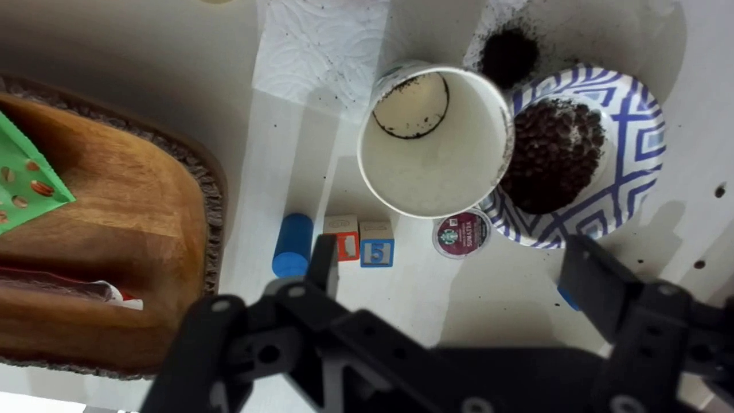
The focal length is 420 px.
Operator: The number block at (375, 231) is where the blue-and-white patterned bowl at (610, 90) has to end up. Which way does it move, left or right?
Robot: left
Operator: When the blue cylinder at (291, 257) is moved to the blue-and-white patterned bowl at (610, 90), does it go right or left in the photo?
Robot: right
Operator: Considering only the image's vertical axis, to reach the blue cylinder, which way does the blue-and-white patterned bowl at (610, 90) need to move?
Robot: down
